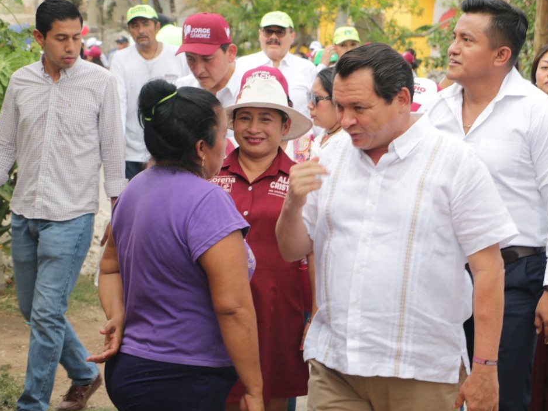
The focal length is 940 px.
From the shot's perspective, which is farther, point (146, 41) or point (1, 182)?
point (146, 41)

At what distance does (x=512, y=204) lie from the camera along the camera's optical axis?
4377 mm

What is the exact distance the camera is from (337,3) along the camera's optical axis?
2221cm

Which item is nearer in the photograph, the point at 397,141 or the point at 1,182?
the point at 397,141

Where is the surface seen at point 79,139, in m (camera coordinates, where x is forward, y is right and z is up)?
(5.74, -1.18, 0.40)

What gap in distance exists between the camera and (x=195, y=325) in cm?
345

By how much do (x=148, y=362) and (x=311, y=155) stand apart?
2265 millimetres

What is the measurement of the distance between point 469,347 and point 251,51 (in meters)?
22.1

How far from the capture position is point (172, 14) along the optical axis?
3639cm

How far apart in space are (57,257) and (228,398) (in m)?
1.70

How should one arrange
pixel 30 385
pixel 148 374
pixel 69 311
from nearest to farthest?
pixel 148 374
pixel 30 385
pixel 69 311

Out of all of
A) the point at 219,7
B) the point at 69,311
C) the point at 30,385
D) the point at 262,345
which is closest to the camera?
the point at 262,345

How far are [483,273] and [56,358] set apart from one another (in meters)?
3.08

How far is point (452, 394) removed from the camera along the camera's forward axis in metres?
3.58

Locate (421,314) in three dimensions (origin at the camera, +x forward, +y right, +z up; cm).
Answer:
(347, 54, -40)

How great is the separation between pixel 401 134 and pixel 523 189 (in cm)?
108

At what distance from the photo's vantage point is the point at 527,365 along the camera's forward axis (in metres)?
4.46

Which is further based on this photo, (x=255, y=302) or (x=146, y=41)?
(x=146, y=41)

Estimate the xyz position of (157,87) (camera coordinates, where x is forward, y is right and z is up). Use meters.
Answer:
(3.57, -0.44, 0.45)

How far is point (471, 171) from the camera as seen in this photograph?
344cm

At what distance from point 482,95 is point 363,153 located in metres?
1.18

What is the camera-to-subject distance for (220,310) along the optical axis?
343 centimetres

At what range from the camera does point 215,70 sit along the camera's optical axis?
6.08m
